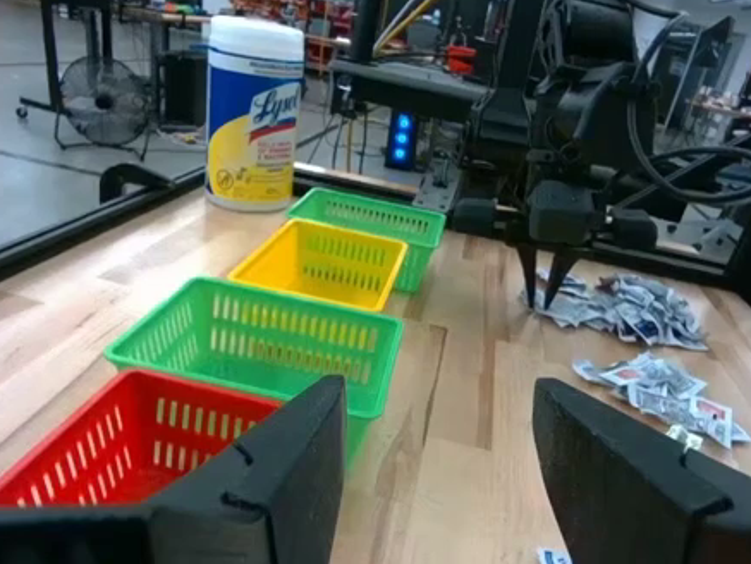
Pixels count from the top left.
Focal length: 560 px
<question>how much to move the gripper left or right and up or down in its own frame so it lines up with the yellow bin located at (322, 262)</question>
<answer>left by 7.5 cm and down by 8.2 cm</answer>
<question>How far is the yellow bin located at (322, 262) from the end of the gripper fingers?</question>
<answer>approximately 40.1 cm</answer>
